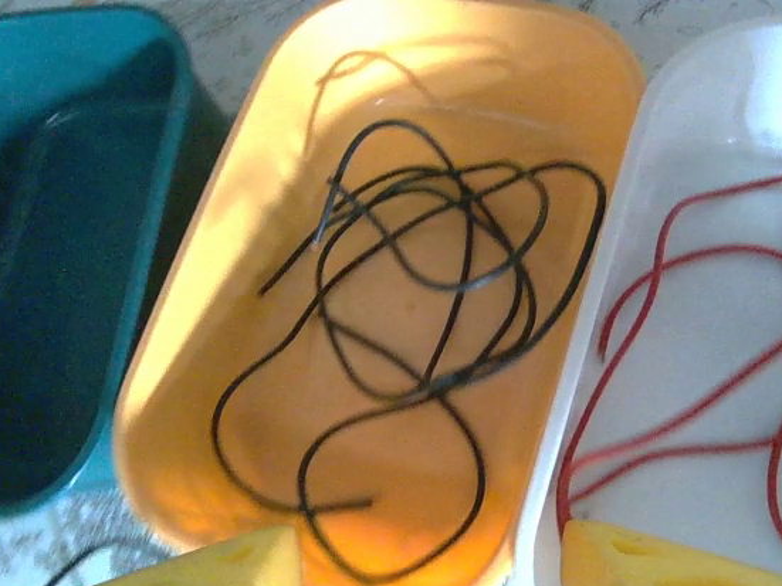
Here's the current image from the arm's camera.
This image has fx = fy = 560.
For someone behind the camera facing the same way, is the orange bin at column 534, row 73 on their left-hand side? no
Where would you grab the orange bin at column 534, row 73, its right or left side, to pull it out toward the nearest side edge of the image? right
